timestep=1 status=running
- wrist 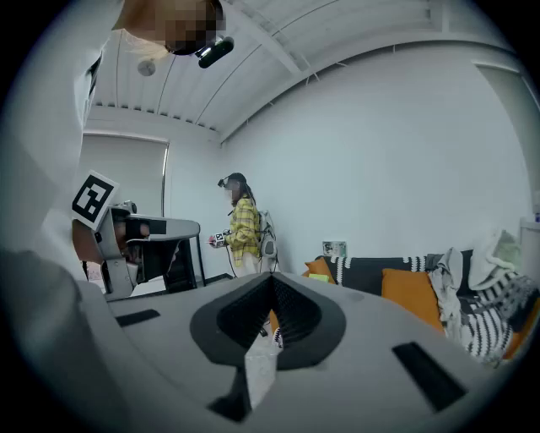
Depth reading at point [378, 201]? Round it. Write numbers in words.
eighty-five centimetres
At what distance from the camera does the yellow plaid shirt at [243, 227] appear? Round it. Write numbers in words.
ninety-nine centimetres
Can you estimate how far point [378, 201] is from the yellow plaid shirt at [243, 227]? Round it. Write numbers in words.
one hundred eleven centimetres
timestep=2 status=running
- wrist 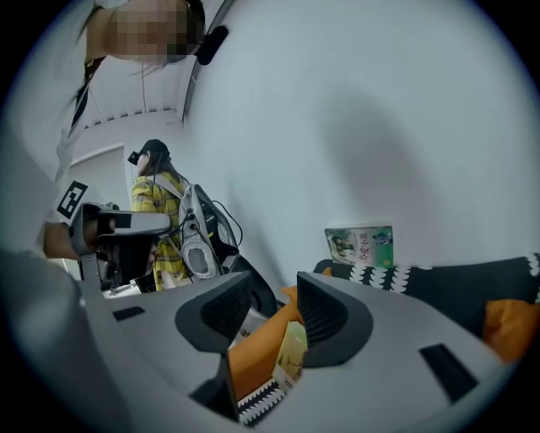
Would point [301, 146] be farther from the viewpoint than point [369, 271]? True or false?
true
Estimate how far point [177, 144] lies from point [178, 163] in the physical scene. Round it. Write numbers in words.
thirty-four centimetres
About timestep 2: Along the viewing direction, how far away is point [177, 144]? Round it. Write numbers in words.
one hundred fifty-seven centimetres
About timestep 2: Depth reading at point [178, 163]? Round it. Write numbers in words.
one hundred sixty-one centimetres
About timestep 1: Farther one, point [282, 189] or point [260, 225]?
point [282, 189]
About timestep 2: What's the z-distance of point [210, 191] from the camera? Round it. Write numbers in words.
one hundred thirty-two centimetres
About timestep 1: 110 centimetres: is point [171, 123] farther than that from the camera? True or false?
true
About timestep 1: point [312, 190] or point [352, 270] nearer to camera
point [352, 270]
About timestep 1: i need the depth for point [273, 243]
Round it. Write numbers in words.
one hundred twelve centimetres
